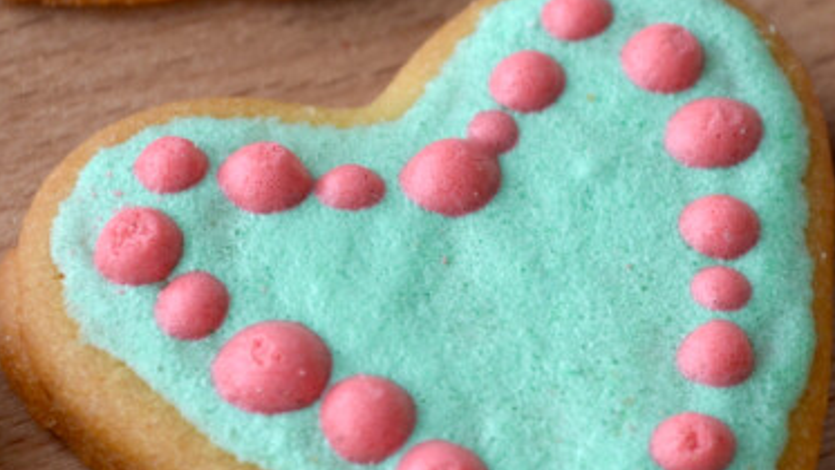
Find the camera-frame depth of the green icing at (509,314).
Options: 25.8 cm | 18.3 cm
25.8 cm
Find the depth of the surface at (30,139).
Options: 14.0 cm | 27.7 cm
27.7 cm
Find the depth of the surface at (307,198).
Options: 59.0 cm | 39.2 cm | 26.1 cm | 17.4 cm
26.1 cm
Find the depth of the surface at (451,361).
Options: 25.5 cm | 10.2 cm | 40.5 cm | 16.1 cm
25.5 cm
